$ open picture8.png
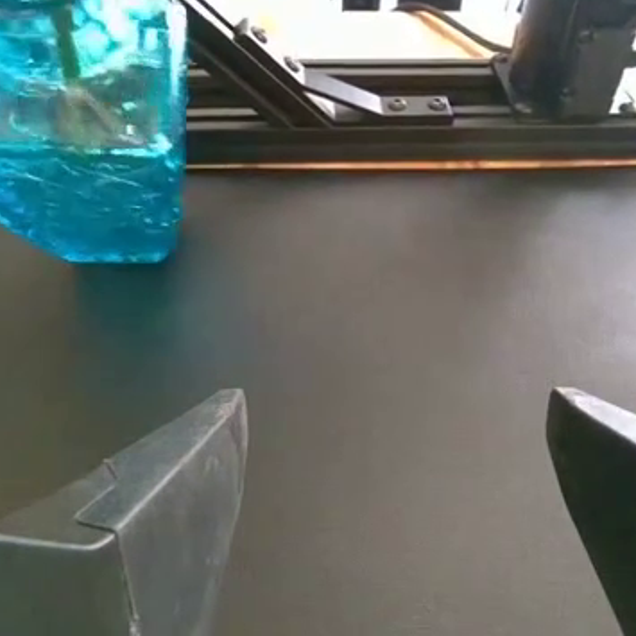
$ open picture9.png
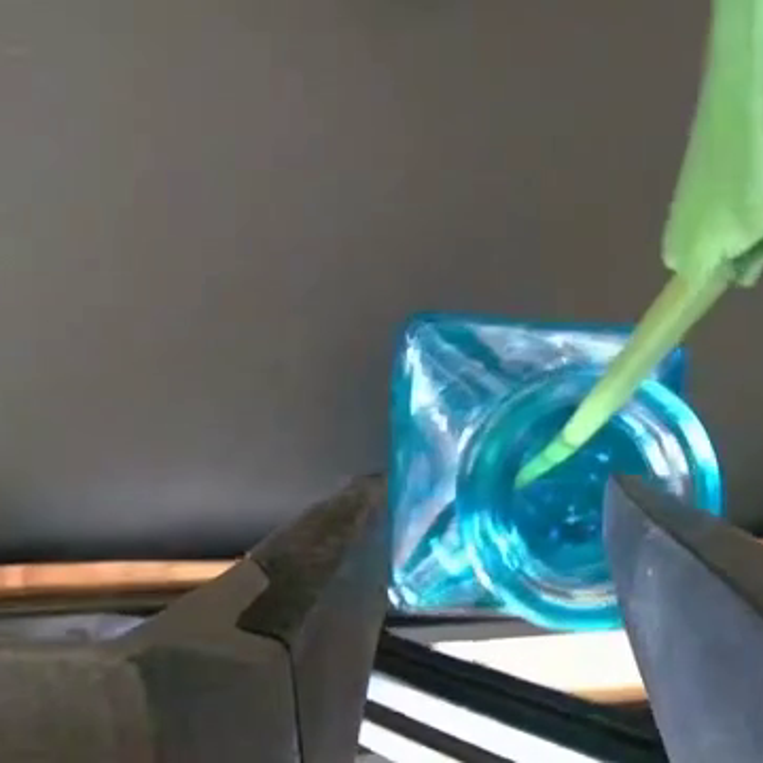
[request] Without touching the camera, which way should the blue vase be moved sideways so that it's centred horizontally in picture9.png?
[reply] Left.
